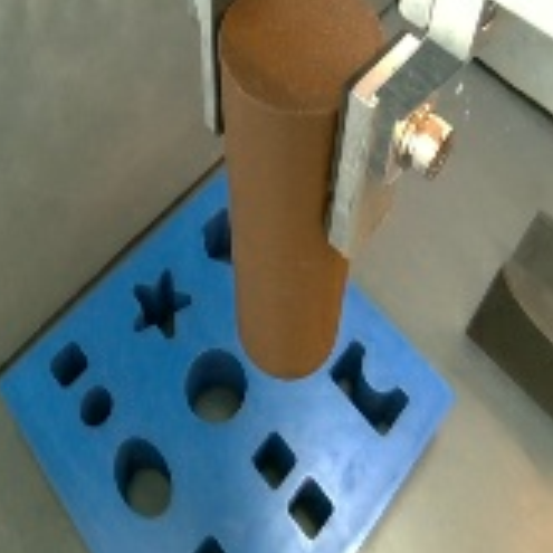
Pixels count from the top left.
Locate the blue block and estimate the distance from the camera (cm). (219, 437), 35.2 centimeters
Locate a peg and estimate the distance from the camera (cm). (283, 186), 13.1 centimeters
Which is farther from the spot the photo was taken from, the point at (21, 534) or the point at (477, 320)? the point at (477, 320)
